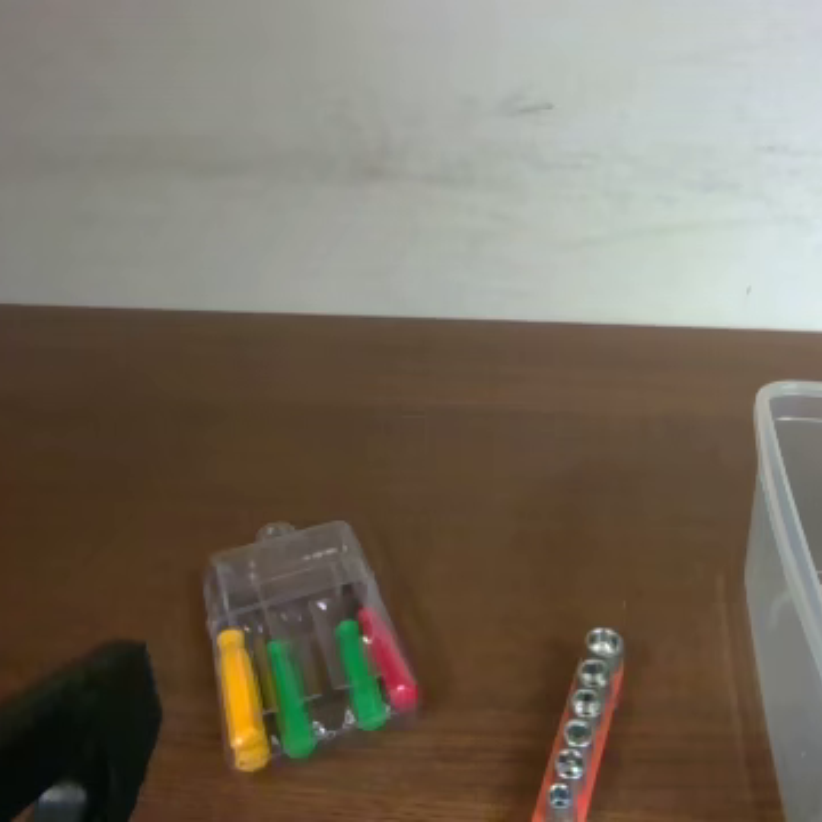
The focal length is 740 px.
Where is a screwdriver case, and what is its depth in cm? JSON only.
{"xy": [313, 672], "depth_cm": 30.2}
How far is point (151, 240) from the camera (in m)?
0.625
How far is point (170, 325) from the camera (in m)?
0.621
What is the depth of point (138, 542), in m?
0.382
